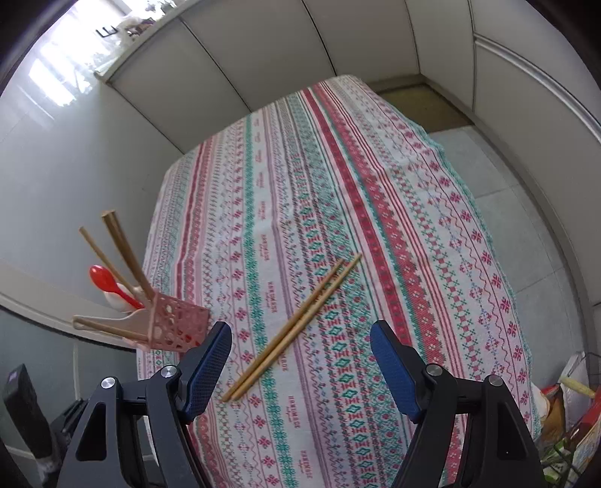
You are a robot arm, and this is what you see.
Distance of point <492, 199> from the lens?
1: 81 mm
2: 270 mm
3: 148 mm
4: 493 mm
4
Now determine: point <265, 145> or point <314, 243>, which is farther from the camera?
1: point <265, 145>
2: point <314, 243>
1
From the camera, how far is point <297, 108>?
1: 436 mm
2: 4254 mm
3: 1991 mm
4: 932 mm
1
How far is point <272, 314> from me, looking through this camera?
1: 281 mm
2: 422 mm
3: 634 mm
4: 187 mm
1
